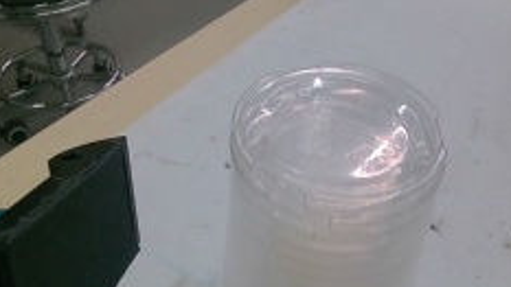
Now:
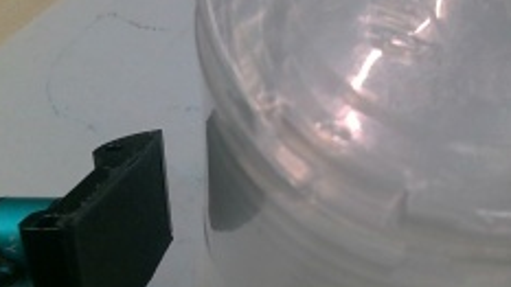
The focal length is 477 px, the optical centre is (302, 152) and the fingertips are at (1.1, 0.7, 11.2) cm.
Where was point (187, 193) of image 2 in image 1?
out of view
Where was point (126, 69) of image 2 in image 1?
[156, 195]
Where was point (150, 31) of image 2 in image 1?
[176, 166]
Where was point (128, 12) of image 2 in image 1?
[159, 151]
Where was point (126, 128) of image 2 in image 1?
[154, 242]
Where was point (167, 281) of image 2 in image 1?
out of view
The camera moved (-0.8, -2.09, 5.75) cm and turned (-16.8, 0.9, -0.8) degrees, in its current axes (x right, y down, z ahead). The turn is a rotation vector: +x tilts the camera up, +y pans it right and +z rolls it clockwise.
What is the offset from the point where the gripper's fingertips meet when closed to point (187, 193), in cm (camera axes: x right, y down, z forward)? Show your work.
In image 1: out of view, so can't triangulate
Depth ≈ 22.6 cm
Right of the camera = (x − centre x) × depth / focal length = (187 − 302) × 22.6 / 477 = -5.4 cm
Down from the camera = (y − centre y) × depth / focal length = (193 − 152) × 22.6 / 477 = 1.9 cm
Offset = (right, down, depth) − fingertips = (-5.4, 1.9, 22.6) − (1.1, 0.7, 11.2) = (-6.5, 1.2, 11.4) cm
Between the fingers? no
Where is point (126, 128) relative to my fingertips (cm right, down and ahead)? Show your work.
In image 1: (154, 242)
Lens distortion: small
Corrected for the turn = (154, 242) rotated by (16.8, -0.9, 0.8) degrees = (147, 99)
Parallax in y = 99 − 128 = -29 px
Pixels from centre = 99 − 152 = -53 px
Depth = (focal length × move down − pixels from centre × move ahead) / parallax = (477 × (-2.09) − (-53) × 5.75) / (-29) = (-996.93 − (-304.75)) / (-29) = -692.18 / (-29) = 23.9 cm
Right of the camera = (x − centre x) × depth / focal length = (126 − 302) × 23.9 / 477 = -8.8 cm
Down from the camera = (y − centre y) × depth / focal length = (128 − 152) × 23.9 / 477 = -1.2 cm
Offset = (right, down, depth) − fingertips = (-8.8, -1.2, 23.9) − (1.1, 0.7, 11.2) = (-9.9, -1.9, 12.7) cm
Between the fingers? no
